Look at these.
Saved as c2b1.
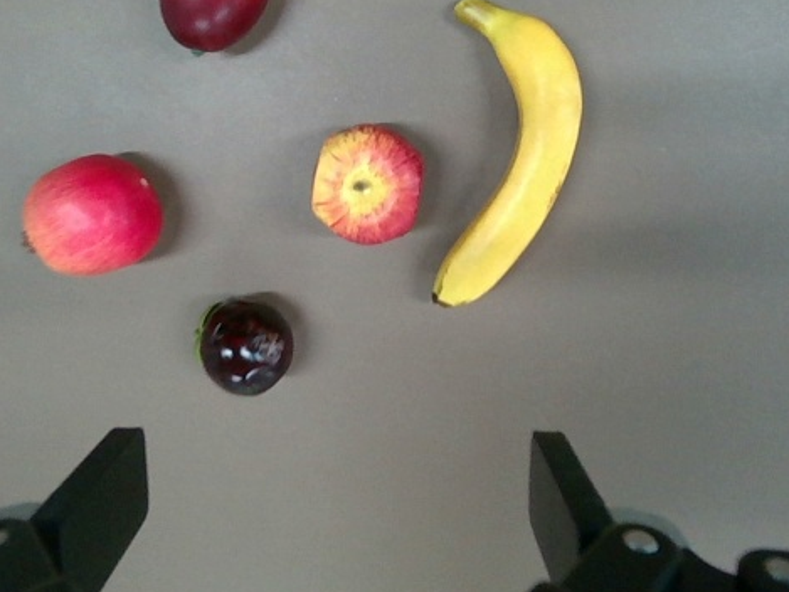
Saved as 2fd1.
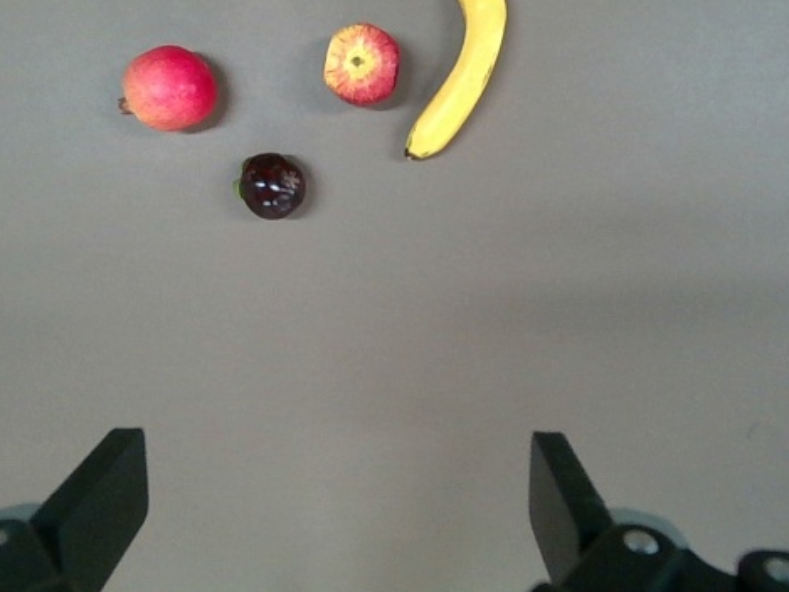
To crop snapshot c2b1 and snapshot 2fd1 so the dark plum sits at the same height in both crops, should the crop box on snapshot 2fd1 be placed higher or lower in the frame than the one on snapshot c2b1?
higher
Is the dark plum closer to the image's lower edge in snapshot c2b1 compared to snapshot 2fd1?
yes
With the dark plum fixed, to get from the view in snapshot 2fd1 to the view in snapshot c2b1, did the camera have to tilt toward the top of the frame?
yes
